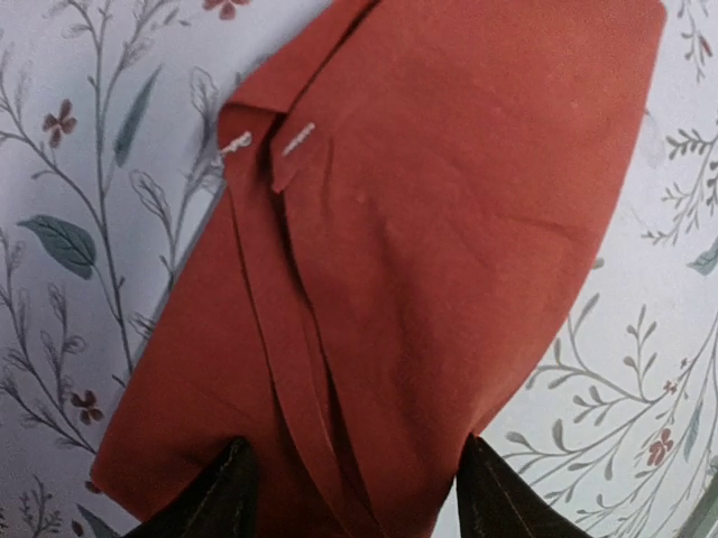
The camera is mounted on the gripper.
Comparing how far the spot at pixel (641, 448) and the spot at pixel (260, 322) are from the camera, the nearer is the spot at pixel (260, 322).
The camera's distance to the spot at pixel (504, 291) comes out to 8.4 cm.
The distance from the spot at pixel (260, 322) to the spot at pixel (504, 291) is 5.6 cm.
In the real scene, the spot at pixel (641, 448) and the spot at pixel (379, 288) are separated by 12.3 cm, point to point.
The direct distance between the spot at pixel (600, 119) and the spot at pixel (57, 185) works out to 16.2 cm.
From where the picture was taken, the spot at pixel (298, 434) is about 8.6 cm away.
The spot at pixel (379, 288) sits 8.3 cm from the camera.
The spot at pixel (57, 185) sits 8.8 cm from the camera.
